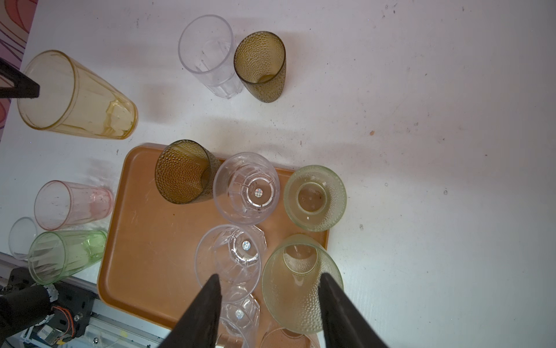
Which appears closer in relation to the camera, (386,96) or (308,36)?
(386,96)

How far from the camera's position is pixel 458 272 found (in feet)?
0.864

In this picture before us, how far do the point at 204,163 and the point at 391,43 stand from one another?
0.357m

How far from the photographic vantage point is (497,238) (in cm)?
26.0

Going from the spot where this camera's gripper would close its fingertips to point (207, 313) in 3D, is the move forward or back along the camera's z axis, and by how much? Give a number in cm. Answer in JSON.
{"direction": "back", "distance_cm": 2.1}

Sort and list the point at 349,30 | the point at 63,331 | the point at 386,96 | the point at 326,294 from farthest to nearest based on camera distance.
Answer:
the point at 63,331 > the point at 349,30 > the point at 386,96 > the point at 326,294

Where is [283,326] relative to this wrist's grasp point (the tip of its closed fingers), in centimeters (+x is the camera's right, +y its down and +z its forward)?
(1.7, 8.8, 9.3)

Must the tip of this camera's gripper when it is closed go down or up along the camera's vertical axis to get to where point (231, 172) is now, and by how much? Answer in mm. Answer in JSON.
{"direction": "up", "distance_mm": 52}

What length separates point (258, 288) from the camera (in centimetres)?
30.4

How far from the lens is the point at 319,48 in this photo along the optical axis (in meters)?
0.335

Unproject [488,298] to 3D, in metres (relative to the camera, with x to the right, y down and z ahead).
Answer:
(0.290, 0.152, 0.254)

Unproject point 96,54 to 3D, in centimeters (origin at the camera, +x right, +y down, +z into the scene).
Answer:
(-37.2, -24.5, 42.6)

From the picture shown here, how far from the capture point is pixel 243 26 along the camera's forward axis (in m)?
0.368

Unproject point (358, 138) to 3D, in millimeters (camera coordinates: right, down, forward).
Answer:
(145, -51, 306)

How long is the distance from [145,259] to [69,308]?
169 mm

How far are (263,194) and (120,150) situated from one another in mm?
300

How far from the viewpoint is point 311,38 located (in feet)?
1.116

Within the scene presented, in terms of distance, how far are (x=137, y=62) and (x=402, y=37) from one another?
49.5 centimetres

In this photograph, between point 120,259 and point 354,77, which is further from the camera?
point 120,259

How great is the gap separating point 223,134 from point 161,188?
0.142 m

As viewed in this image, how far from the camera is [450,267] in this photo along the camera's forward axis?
0.265 metres

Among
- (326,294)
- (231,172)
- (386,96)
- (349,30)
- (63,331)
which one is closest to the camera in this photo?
(326,294)

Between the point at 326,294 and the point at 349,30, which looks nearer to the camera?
the point at 326,294

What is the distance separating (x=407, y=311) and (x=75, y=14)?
84.9 centimetres

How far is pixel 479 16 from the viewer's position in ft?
0.967

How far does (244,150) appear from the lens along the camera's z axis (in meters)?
0.340

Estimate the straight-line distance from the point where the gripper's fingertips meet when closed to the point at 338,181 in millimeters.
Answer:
162
